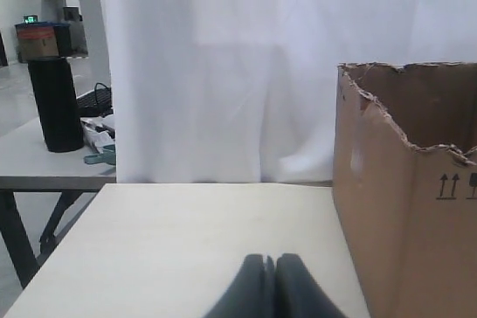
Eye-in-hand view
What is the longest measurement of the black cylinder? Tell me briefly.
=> Roughly 19 centimeters.
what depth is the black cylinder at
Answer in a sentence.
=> I'd estimate 84 centimeters.
